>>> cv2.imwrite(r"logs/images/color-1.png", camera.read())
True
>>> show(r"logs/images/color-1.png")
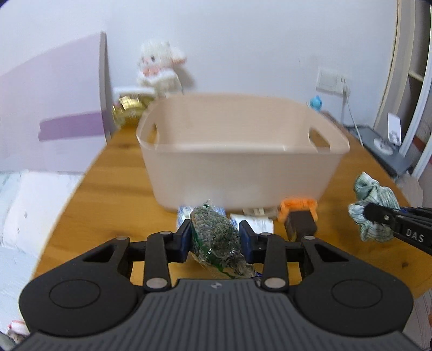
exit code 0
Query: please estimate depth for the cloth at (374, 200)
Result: 177 millimeters
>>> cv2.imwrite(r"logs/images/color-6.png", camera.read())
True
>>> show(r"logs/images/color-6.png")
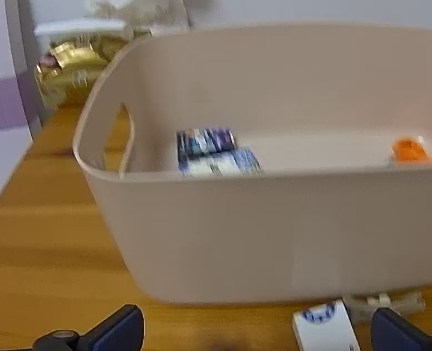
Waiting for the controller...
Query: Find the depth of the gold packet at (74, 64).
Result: 494 millimeters
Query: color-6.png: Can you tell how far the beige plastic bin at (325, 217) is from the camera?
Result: 191 millimeters
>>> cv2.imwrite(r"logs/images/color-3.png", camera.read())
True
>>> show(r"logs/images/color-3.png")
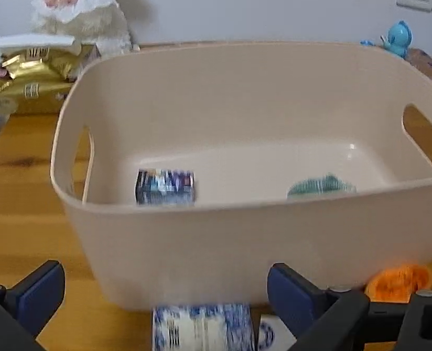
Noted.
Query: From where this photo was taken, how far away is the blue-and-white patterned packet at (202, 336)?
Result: 232 millimeters
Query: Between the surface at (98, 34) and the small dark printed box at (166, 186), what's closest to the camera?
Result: the small dark printed box at (166, 186)
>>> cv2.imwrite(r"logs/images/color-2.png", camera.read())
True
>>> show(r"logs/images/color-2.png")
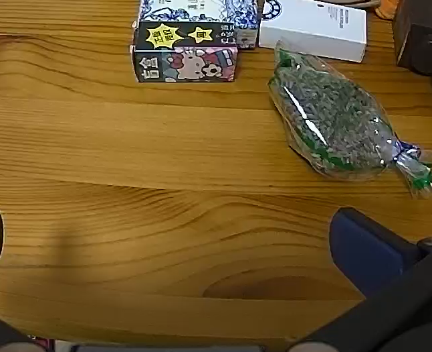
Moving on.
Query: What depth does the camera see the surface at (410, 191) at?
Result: 218 millimeters
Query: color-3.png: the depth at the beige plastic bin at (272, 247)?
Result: 212 millimeters
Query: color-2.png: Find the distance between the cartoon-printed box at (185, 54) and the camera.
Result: 238 millimeters
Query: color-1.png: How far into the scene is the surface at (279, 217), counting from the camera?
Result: 285 millimeters
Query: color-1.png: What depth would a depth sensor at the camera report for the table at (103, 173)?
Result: 359 millimeters
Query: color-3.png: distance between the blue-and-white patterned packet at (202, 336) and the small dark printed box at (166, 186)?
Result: 143 millimeters
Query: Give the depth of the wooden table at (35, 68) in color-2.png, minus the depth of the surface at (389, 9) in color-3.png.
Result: -403 millimeters
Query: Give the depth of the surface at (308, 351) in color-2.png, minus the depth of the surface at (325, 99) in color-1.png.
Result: -628 millimeters
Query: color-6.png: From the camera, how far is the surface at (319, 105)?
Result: 375 millimeters
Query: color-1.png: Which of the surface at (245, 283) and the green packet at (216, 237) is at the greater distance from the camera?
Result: the green packet at (216, 237)
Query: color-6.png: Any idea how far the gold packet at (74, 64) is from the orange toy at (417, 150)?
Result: 405 millimeters
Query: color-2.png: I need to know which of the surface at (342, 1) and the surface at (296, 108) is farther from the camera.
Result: the surface at (342, 1)
